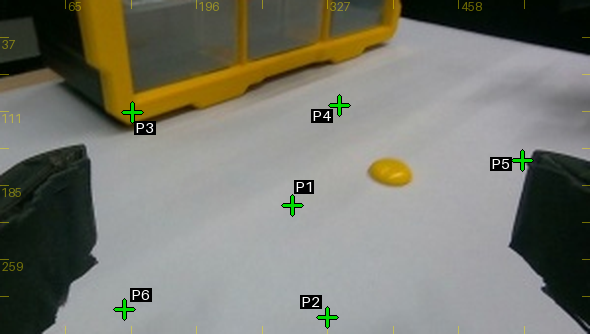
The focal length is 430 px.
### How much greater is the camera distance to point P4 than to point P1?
0.132 m

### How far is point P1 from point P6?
0.113 m

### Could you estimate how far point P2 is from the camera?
0.198 m

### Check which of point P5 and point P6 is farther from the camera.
Point P5

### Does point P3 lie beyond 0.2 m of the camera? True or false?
True

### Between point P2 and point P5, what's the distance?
0.216 m

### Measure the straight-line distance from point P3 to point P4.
0.184 m

